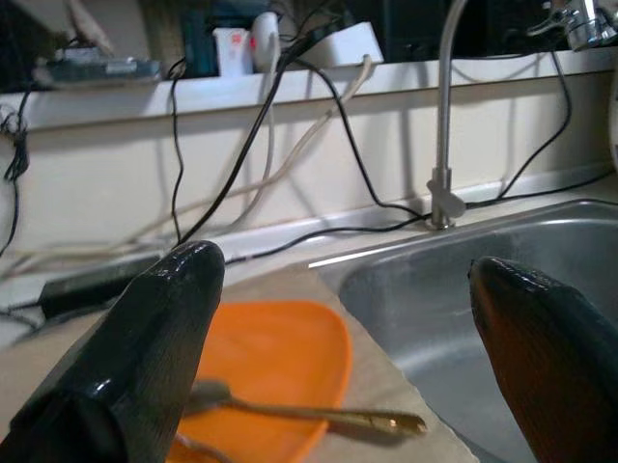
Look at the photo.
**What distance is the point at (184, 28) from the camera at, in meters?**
0.502 meters or so.

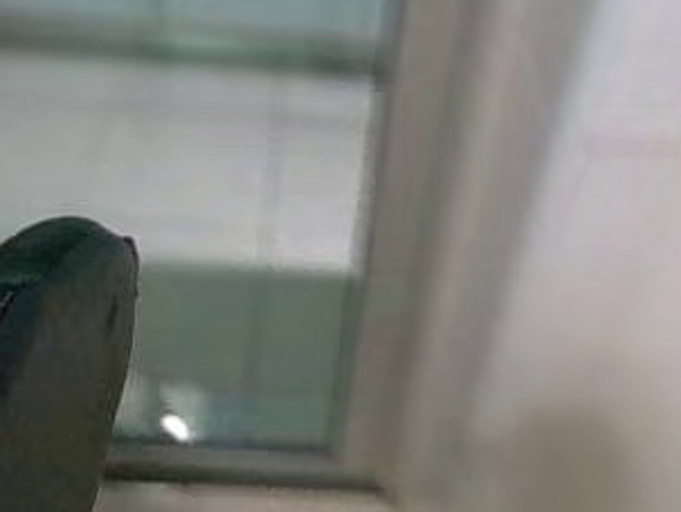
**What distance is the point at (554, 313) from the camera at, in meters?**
0.546 meters or so.

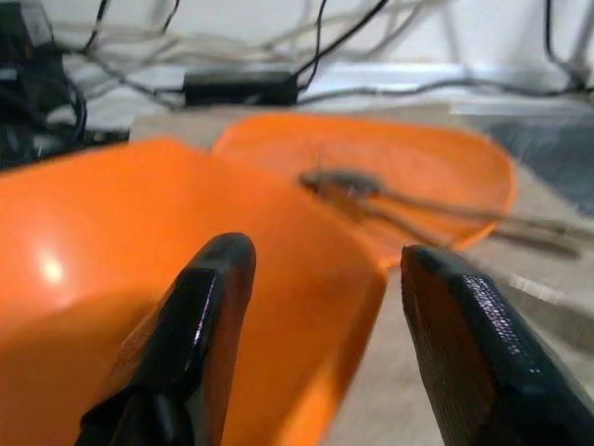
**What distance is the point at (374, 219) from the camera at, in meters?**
0.246 meters or so.

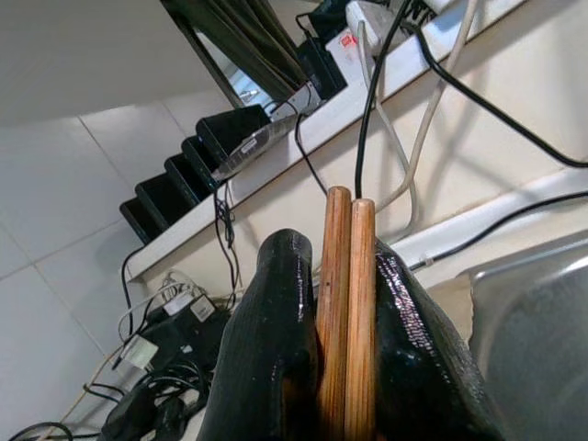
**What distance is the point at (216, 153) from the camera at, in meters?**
0.621 meters or so.

